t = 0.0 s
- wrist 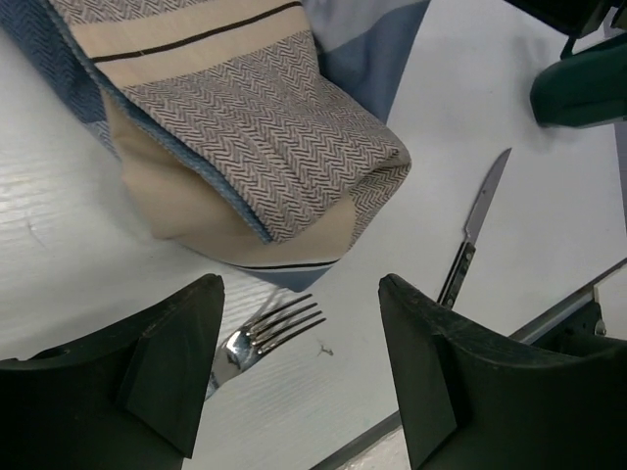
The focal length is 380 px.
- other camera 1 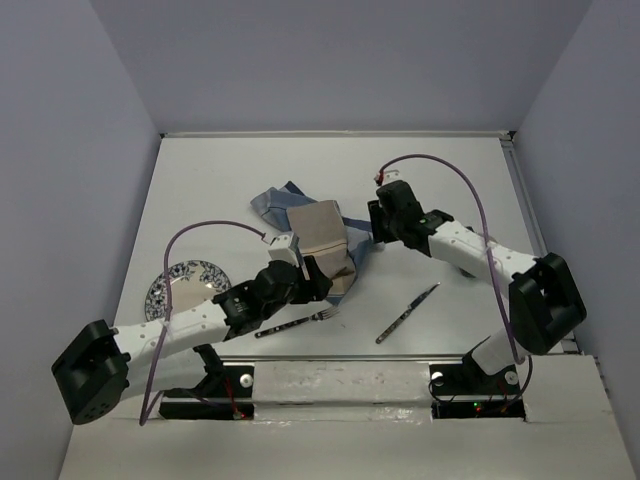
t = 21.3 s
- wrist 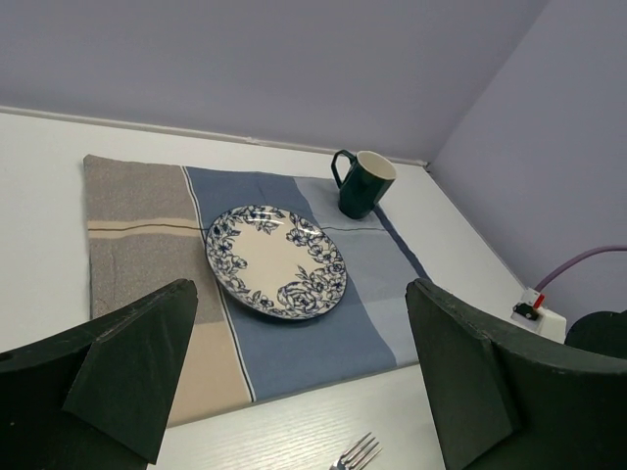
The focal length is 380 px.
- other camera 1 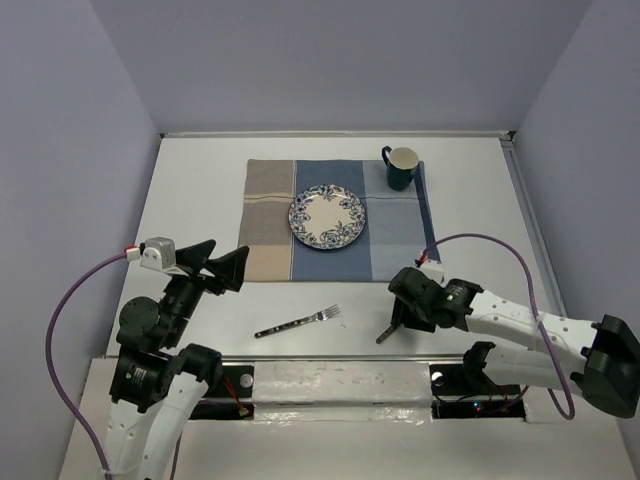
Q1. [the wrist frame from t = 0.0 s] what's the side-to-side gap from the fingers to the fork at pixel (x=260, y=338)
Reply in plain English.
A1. Estimate: 28 millimeters left.

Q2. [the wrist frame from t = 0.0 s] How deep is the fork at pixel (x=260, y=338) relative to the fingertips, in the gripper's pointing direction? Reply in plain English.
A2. The fork at pixel (x=260, y=338) is 18 millimeters ahead.

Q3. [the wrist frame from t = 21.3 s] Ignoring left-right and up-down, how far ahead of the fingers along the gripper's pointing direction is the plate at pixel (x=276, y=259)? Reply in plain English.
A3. Around 257 millimeters forward.

